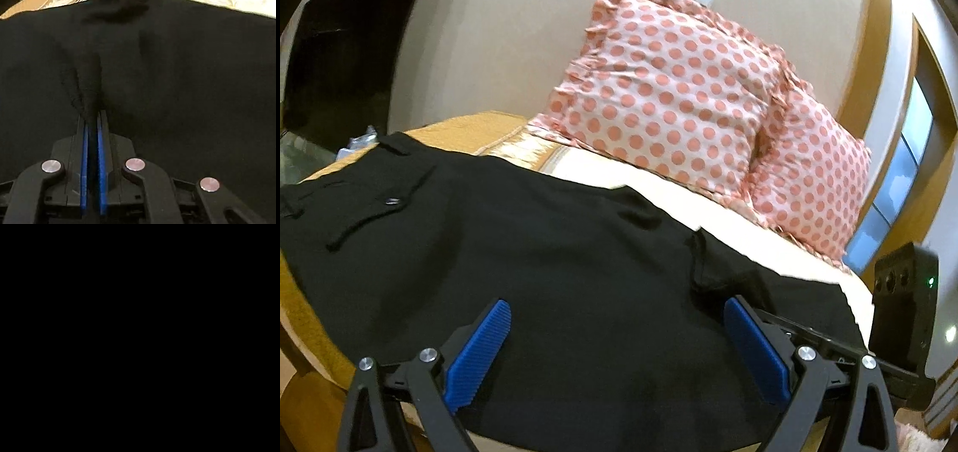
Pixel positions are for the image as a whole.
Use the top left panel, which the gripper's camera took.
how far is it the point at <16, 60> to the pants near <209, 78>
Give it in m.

0.189 m

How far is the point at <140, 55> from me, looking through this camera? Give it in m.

0.171 m

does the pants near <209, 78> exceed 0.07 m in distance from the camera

Yes

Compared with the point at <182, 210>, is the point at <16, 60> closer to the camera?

No

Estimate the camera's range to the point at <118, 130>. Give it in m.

0.141 m

